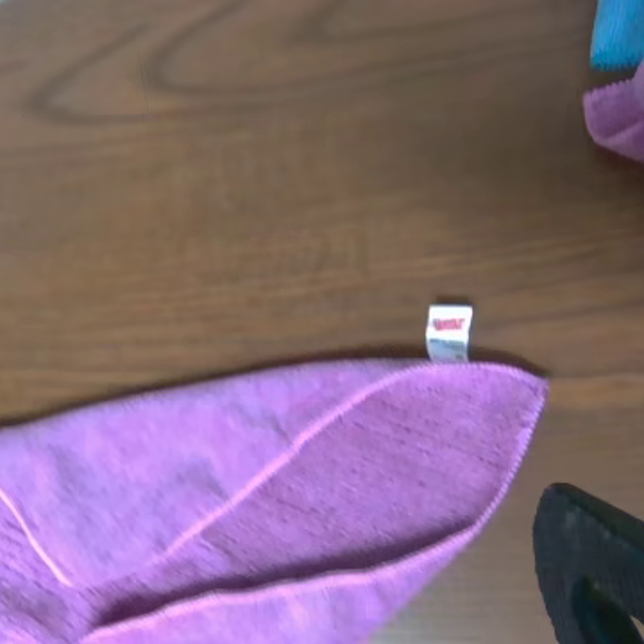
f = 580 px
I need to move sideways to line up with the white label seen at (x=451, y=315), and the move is 0.105 meters right.
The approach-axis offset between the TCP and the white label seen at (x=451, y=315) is 0.201 meters.
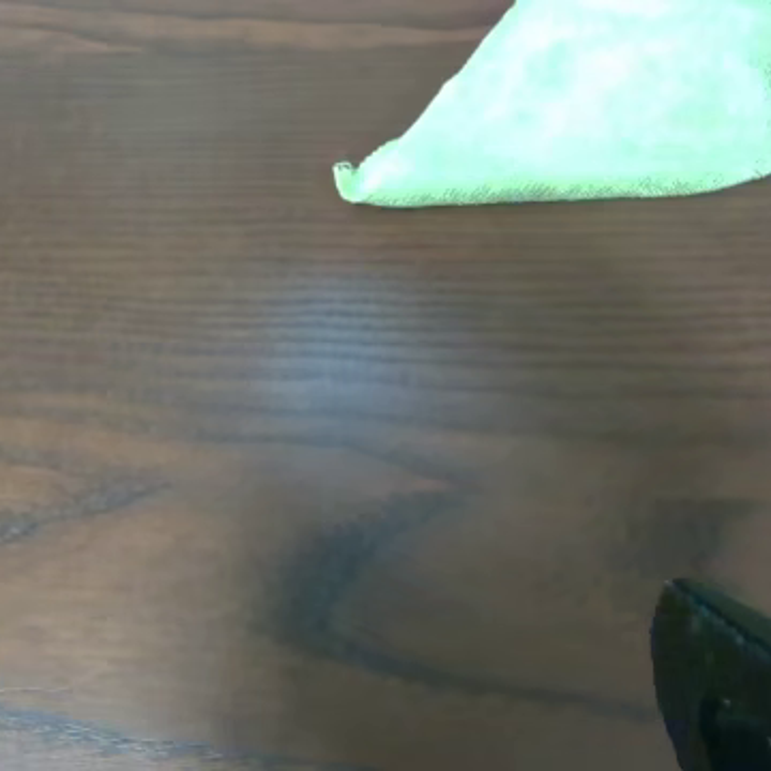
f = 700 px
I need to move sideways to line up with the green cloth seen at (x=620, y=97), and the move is 0.104 meters right.
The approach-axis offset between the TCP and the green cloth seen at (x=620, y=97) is 0.180 meters.
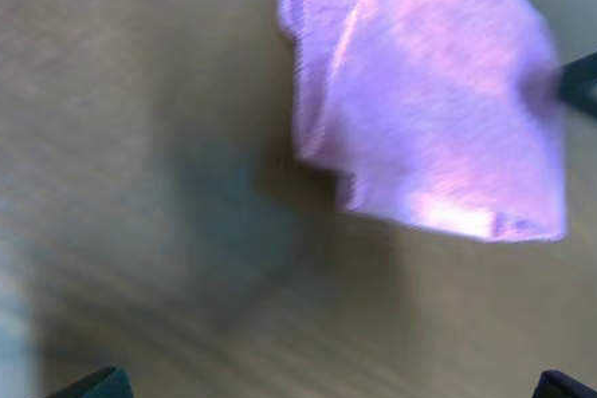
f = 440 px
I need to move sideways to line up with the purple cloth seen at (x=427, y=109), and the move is 0.048 meters right.
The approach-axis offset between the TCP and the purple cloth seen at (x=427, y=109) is 0.143 meters.
